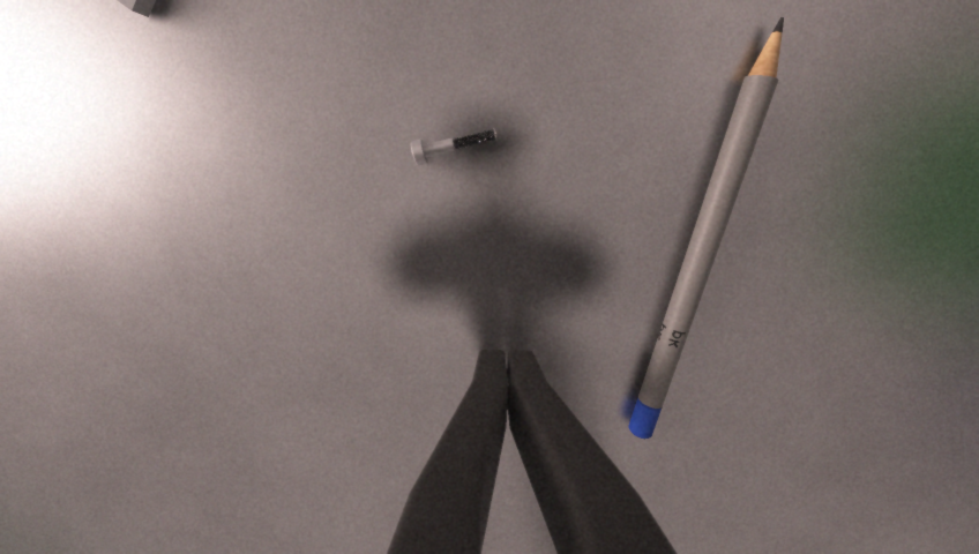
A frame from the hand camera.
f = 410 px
which direction should the robot hand go, and how much, to face the pen at (708, 232) straight on
Answer in millimetres.

right: 66 / up: 49

How far must the end effector move forward until its tips are level with the bolt at (447, 146), in millimetres? Just the number.

6

Want to know: the spot at (5, 104) or the spot at (596, 124), nearer the gripper tips?

spot at (596, 124)

How far ahead of the fingertips is the spot at (281, 34), measured along the gripper's pointing direction, in millimetres? Just the number.

11

depth from camera for the pen at (708, 232)
Answer in millimetres. Just the number.

134

How far must I translate sideways so my jaws align with the bolt at (447, 146), in millimetres?

left: 19

